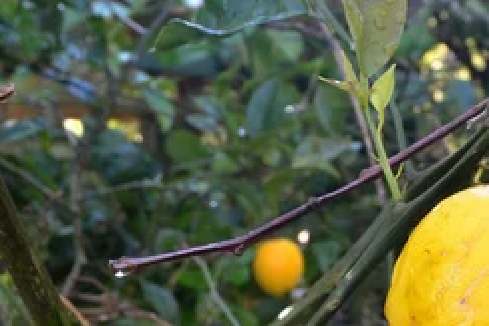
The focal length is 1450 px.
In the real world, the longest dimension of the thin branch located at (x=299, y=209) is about 124 millimetres.
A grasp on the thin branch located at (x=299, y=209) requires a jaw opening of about 4 millimetres.
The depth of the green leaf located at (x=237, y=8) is 568 millimetres.
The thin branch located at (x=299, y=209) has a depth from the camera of 462 millimetres.
